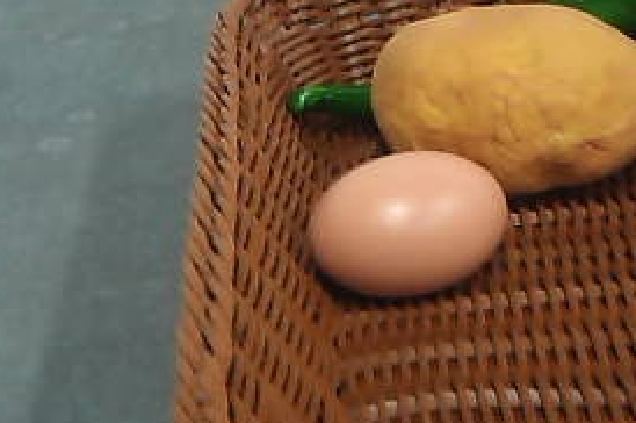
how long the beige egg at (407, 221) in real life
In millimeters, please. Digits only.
59
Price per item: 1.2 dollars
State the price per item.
The price per item is 1.2 dollars.
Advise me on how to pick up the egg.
Grip it gently around its middle with light, even pressure, in case it is fragile.
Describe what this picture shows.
A brown woven basket on a grey-green surface holds a pinkish-beige egg, a lumpy yellow potato-like object and something green partly hidden behind it.
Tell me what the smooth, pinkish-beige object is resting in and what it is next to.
It is resting in a brown woven basket, next to a lumpy yellow object that looks like a potato.
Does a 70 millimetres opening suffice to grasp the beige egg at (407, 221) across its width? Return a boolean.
True
